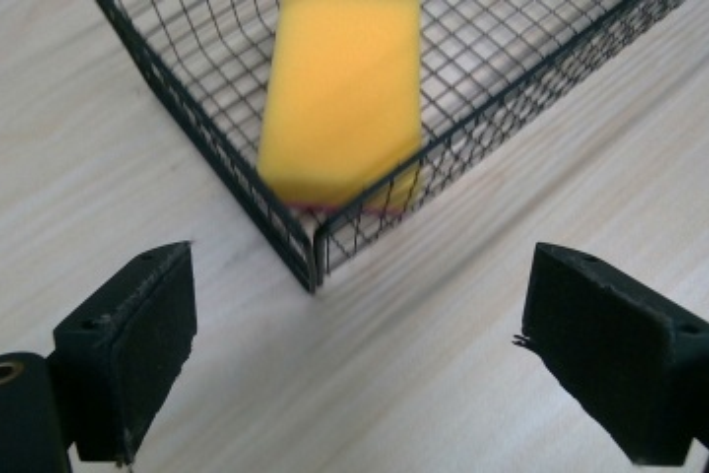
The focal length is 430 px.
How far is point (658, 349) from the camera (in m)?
0.065
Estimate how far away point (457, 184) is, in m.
0.211
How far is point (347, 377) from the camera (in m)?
0.185
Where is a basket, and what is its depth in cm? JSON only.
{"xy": [509, 50], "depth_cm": 23.5}
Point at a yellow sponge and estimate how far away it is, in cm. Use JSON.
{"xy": [341, 123], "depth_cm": 18.2}
